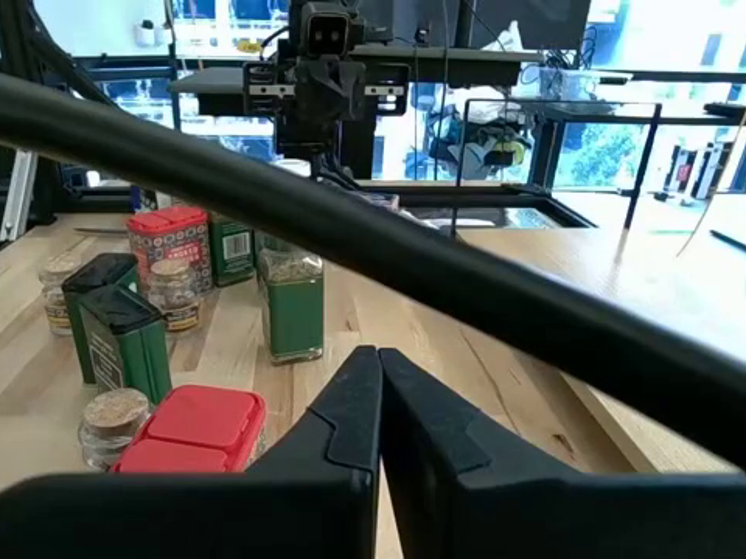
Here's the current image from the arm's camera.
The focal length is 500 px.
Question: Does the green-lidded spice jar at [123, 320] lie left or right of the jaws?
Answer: Left

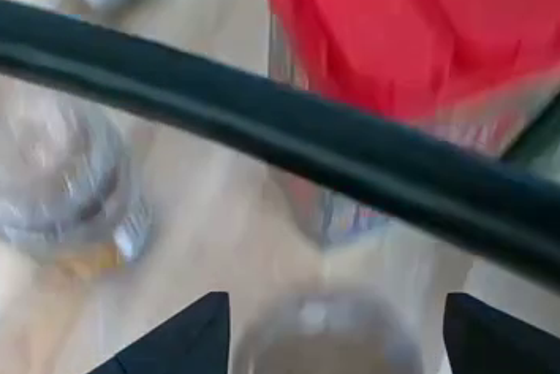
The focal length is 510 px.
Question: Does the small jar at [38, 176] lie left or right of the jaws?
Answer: Left

